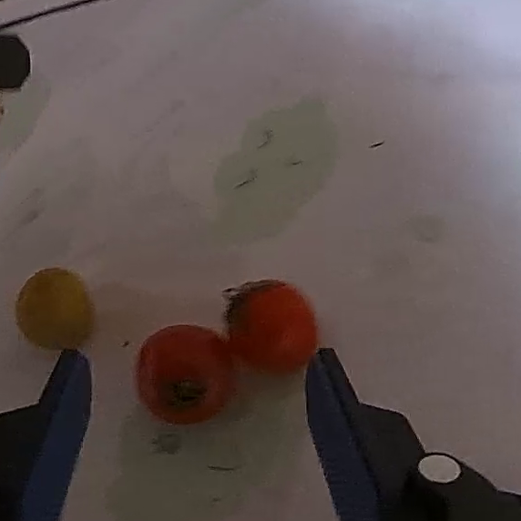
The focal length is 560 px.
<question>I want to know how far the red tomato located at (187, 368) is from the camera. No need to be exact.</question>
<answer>About 6 inches.</answer>
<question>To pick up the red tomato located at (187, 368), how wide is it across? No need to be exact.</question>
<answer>About 1 inch.</answer>
